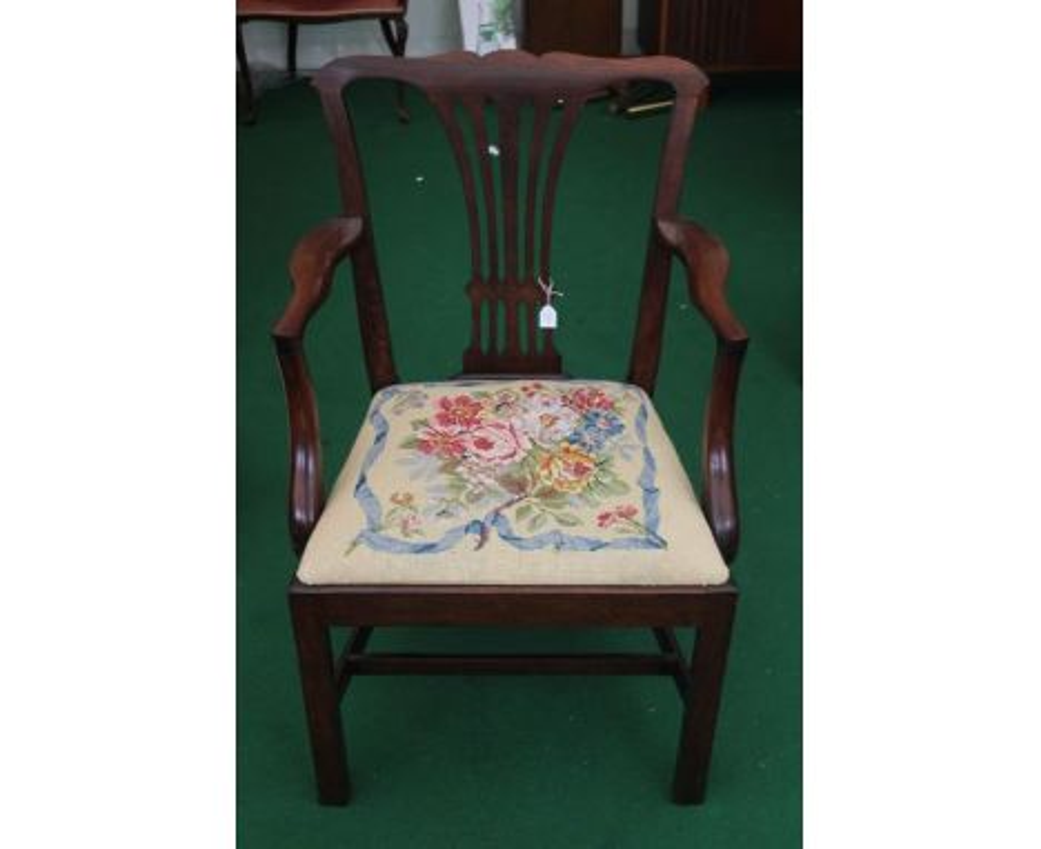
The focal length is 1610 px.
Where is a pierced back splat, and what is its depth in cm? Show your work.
Position in the image: (510, 176)
Edges: (506, 372), (510, 52)
Size in the image = √((510 - 506)² + (372 - 52)²) = 320 px
True size ≈ 46.1 cm
Depth = focal length × true size / size in the image = 1610 × 46.1 / 320 = 231.9 cm
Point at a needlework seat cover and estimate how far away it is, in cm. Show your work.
Position in the image: (512, 492)
Edges: (330, 496), (690, 492)
Size in the image = √((690 - 330)² + (496 - 492)²) = 360 px
True size ≈ 46.9 cm
Depth = focal length × true size / size in the image = 1610 × 46.9 / 360 = 209.7 cm
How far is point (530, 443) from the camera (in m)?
2.187
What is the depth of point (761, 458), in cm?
297.8
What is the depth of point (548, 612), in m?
2.027
